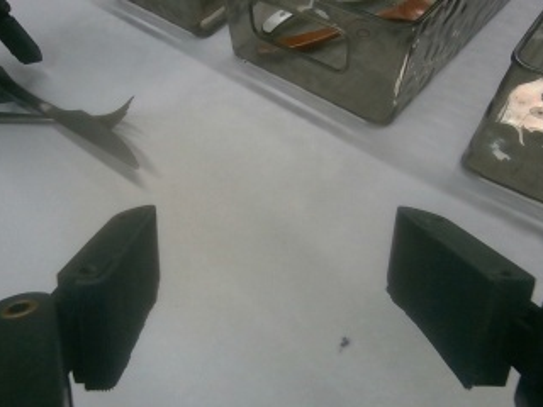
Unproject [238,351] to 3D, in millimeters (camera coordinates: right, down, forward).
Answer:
(-17, 77, 190)

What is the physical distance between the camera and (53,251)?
22.8 centimetres

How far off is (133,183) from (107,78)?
12.7cm

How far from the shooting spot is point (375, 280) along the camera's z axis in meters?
0.205

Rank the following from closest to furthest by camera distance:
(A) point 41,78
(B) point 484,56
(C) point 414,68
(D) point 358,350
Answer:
(D) point 358,350, (C) point 414,68, (B) point 484,56, (A) point 41,78

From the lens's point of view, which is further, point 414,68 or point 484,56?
point 484,56

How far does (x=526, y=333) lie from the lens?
70 mm

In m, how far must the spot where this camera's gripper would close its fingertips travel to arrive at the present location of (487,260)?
0.056

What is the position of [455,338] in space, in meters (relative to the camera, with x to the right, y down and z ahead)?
(0.039, 0.029, 0.081)

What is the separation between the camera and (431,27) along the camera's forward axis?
21.7 centimetres

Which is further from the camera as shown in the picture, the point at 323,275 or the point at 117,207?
the point at 117,207

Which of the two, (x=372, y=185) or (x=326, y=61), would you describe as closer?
(x=372, y=185)

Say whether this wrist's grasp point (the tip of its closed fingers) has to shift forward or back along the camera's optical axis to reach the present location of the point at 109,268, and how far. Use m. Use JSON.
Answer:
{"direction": "back", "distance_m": 0.045}

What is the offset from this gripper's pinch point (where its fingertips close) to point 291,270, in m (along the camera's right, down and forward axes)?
(0.012, 0.029, 0.099)

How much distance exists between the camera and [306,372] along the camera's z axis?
0.600 ft

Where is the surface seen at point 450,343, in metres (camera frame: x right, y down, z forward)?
(0.039, 0.030, 0.083)

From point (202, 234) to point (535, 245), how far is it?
186 millimetres

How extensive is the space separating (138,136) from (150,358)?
0.164 meters

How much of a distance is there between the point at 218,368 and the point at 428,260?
136 mm

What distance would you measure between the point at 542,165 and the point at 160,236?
0.215 m

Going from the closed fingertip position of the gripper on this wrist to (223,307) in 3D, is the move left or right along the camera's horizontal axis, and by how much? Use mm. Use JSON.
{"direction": "left", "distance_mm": 26}

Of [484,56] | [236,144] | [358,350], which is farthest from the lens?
[484,56]

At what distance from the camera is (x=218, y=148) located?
0.263m

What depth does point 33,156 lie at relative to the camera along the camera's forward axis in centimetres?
27.4

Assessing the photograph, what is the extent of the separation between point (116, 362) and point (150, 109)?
25.5 cm

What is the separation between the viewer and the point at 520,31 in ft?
0.994

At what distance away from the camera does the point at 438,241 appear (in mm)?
85
